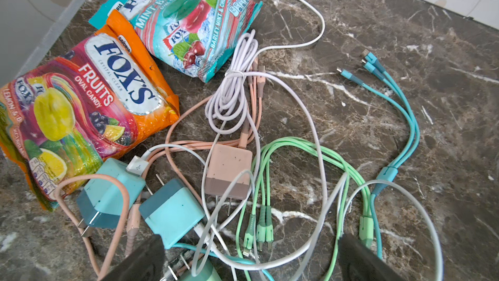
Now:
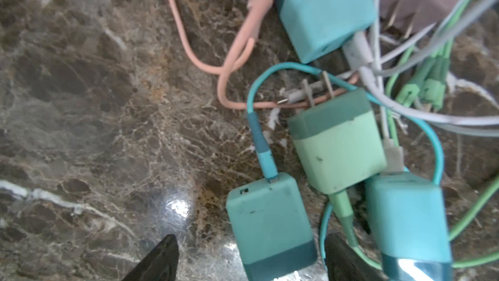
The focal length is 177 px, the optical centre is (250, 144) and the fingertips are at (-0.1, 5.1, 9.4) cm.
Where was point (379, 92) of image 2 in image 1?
[221, 253]
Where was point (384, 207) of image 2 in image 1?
out of view
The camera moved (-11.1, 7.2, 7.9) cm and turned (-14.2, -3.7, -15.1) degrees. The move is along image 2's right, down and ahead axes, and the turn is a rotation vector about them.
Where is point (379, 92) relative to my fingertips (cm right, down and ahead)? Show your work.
In image 1: (221, 253)
Lens distortion: small
Without the rotation = (221, 253) rotated by (14.2, 3.7, 15.1) degrees = (216, 191)
Disparity in x = 216 − 379 = -163 px
Pixels from centre = 216 − 250 = -34 px
Depth = (focal length × move right − pixels from centre × move ahead) ÷ disparity = (177 × (-11.1) − (-34) × 7.9) ÷ (-163) = (-1964.7 − (-268.6)) ÷ (-163) = -1696.1 ÷ (-163) = 10.4 cm
Right of the camera ≈ 7.6 cm
Down from the camera ≈ -2.8 cm
From the fingertips = (right, down, depth) − fingertips = (7.6, -2.8, 10.4) − (-0.1, 5.1, 9.4) = (7.7, -7.9, 1.0) cm
Would closing now pinch that exact spot? no
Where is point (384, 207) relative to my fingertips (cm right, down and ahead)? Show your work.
In image 1: out of view, so can't triangulate
Depth by eye ≈ 9.5 cm
Right of the camera ≈ 7.2 cm
Down from the camera ≈ 3.2 cm
From the fingertips = (right, down, depth) − fingertips = (7.2, 3.2, 9.5) − (-0.1, 5.1, 9.4) = (7.3, -1.9, 0.1) cm
Would closing now pinch that exact spot? no
